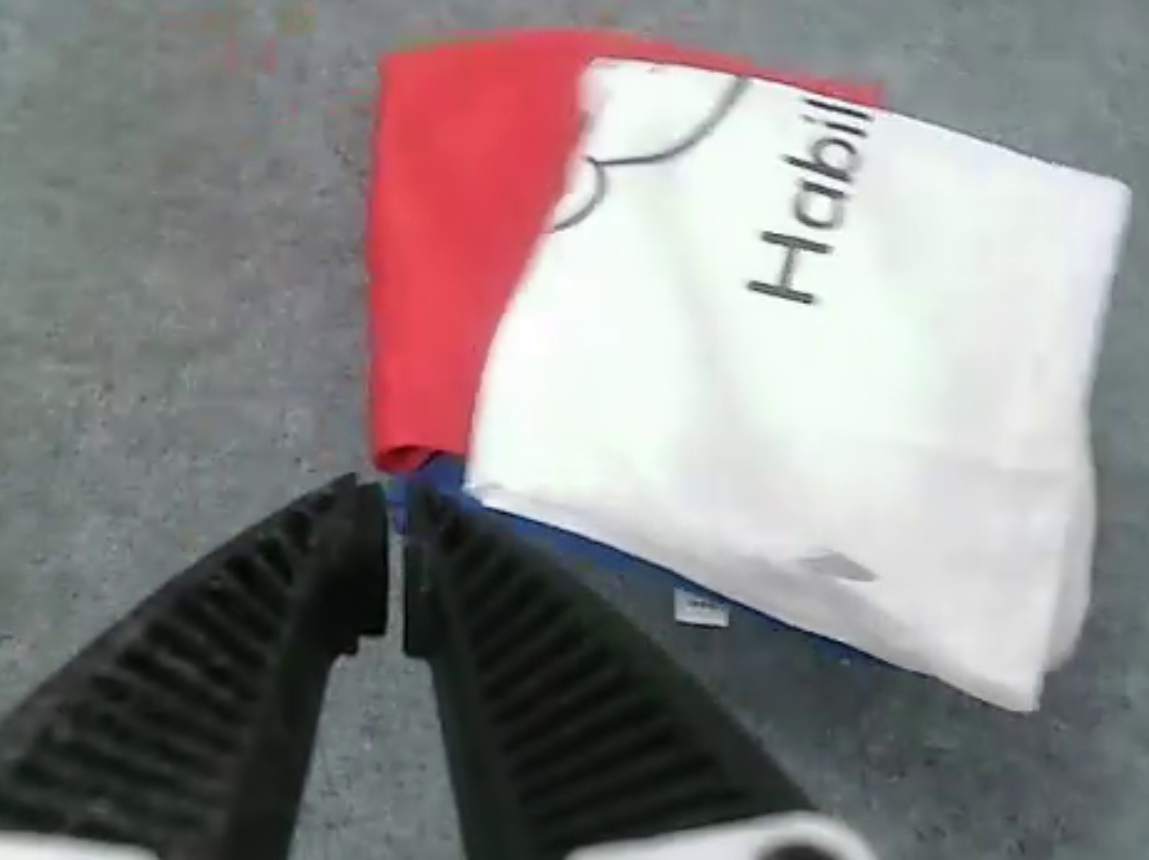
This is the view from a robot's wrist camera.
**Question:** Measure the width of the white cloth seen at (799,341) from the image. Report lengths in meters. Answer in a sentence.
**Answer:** The real width of the white cloth seen at (799,341) is roughly 0.150 meters.

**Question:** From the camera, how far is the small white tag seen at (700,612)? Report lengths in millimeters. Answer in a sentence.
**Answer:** In camera coordinates, the small white tag seen at (700,612) has a depth of 340 millimeters.

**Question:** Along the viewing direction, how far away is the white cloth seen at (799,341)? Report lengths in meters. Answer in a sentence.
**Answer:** From where the picture was taken, the white cloth seen at (799,341) is about 0.297 meters away.

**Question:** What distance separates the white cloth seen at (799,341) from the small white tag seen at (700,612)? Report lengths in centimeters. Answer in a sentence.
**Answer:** The direct distance between the white cloth seen at (799,341) and the small white tag seen at (700,612) works out to 9.4 centimeters.

